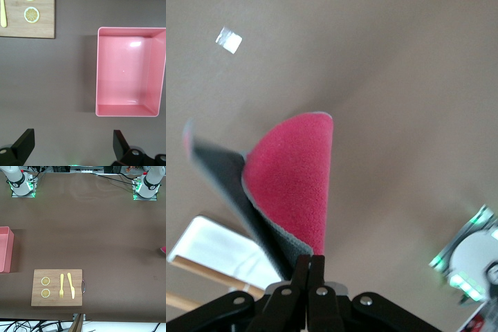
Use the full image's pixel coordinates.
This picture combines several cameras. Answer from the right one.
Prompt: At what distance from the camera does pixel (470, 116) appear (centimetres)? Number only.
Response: 57.0

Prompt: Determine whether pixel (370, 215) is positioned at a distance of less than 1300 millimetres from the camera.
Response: yep

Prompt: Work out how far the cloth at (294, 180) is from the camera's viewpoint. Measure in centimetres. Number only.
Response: 22.2

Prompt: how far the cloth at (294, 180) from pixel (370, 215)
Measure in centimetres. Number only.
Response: 37.9

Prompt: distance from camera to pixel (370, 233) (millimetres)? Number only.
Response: 586

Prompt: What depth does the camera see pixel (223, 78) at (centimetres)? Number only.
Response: 42.4

